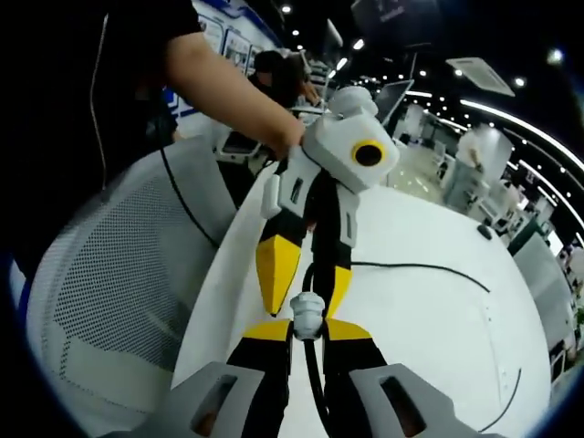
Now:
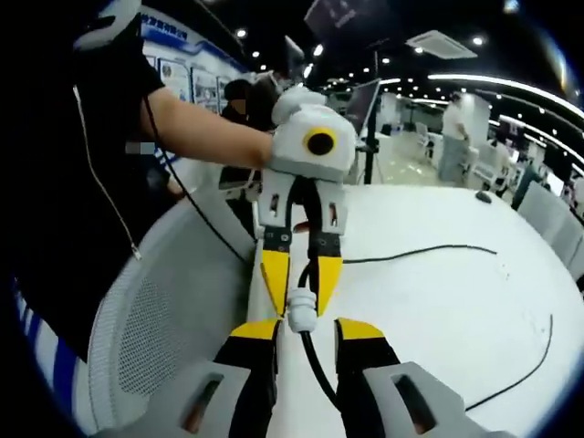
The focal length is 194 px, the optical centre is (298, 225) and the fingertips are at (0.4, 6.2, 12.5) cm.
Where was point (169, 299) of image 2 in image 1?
[124, 248]
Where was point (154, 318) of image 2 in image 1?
[106, 263]
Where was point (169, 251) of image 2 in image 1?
[138, 195]
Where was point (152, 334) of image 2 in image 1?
[99, 281]
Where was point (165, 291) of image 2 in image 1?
[124, 238]
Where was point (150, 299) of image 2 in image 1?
[105, 243]
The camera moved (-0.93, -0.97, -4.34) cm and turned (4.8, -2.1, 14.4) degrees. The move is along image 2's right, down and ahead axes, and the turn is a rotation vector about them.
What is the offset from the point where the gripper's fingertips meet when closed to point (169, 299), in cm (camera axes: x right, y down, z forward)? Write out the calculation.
Same point in image 1: (124, 248)
Lens distortion: too large to triangulate
Depth ≈ 19.8 cm
Right of the camera ≈ -16.8 cm
Down from the camera ≈ 9.6 cm
From the fingertips = (right, down, depth) - fingertips = (-16.8, 9.6, 19.8) - (0.4, 6.2, 12.5) = (-17.2, 3.4, 7.3) cm
Would closing now pinch that exact spot? no
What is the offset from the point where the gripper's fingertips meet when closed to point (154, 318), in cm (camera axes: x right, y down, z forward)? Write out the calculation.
Same point in image 1: (106, 263)
Lens distortion: too large to triangulate
Depth ≈ 16.8 cm
Right of the camera ≈ -17.6 cm
Down from the camera ≈ 11.3 cm
From the fingertips = (right, down, depth) - fingertips = (-17.6, 11.3, 16.8) - (0.4, 6.2, 12.5) = (-18.0, 5.1, 4.3) cm
Would closing now pinch that exact spot? no
